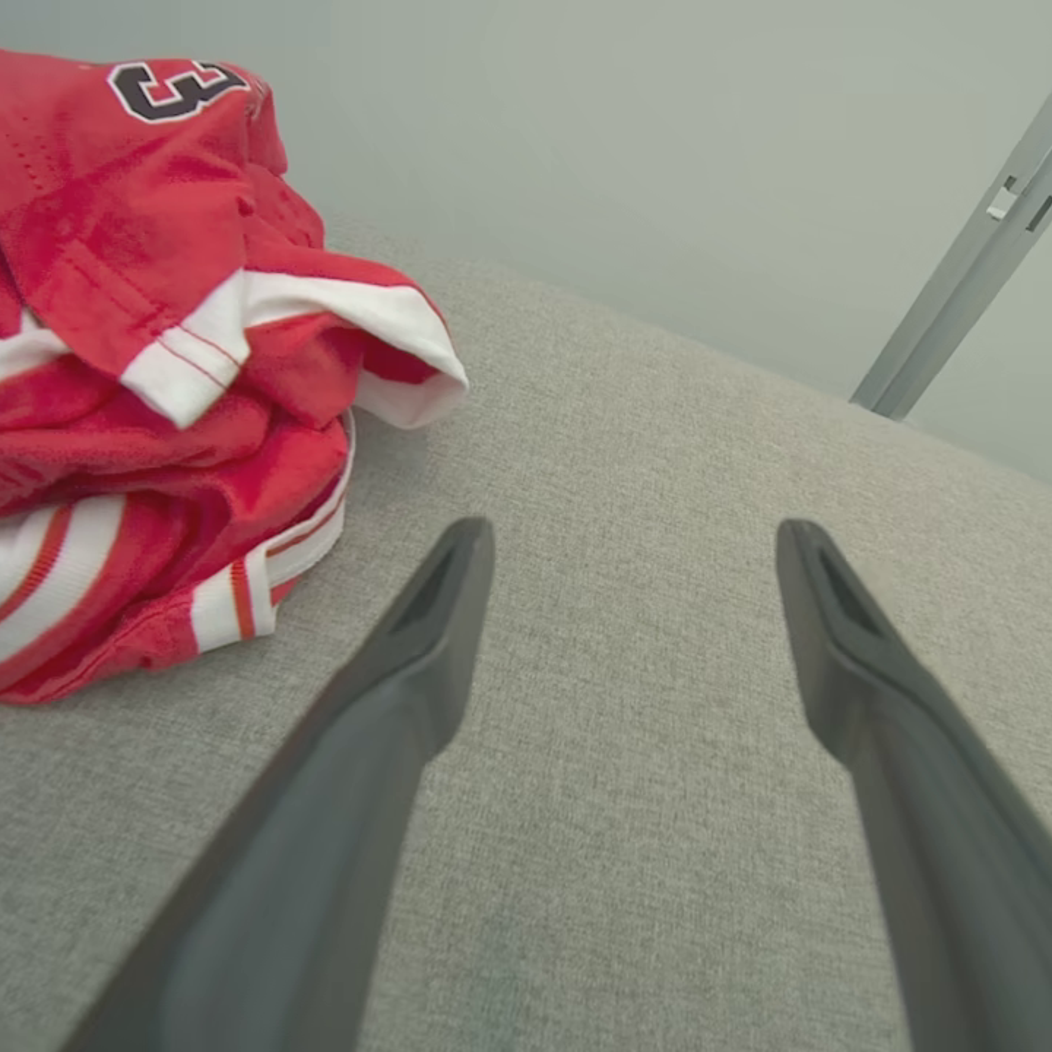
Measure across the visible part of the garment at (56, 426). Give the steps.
Physical size ≈ 14.8 cm
Edges: (21, 704), (102, 64)
Size in pixels = √((102 - 21)² + (704 - 64)²) = 645 px
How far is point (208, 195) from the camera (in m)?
0.157
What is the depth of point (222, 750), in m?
0.170
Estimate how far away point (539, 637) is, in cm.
22.5
